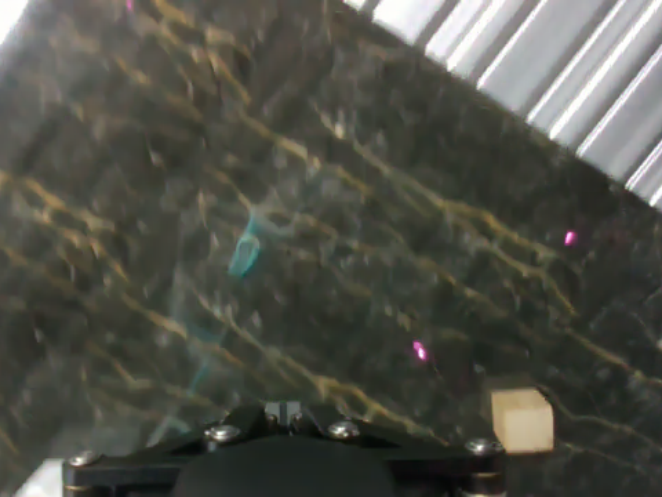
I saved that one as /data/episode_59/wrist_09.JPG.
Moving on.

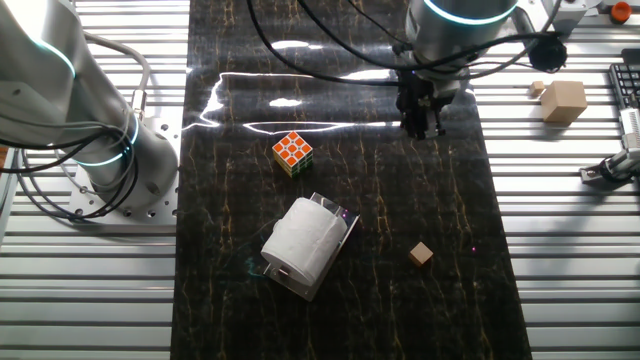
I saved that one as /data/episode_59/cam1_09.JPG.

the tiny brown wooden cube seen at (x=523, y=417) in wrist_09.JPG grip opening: 1.4 inches.
